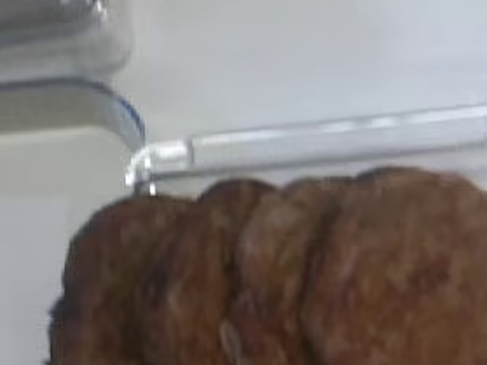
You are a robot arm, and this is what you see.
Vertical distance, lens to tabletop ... 301 mm.
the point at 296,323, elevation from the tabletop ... 61 mm.
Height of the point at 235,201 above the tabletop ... 57 mm.
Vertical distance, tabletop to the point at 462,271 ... 34 mm.
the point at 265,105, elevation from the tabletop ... 0 mm.
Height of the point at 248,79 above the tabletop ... 0 mm.
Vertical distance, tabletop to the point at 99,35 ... 18 mm.
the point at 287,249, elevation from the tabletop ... 62 mm.
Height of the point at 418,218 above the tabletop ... 46 mm.
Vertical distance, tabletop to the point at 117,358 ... 75 mm.
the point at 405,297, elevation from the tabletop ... 48 mm.
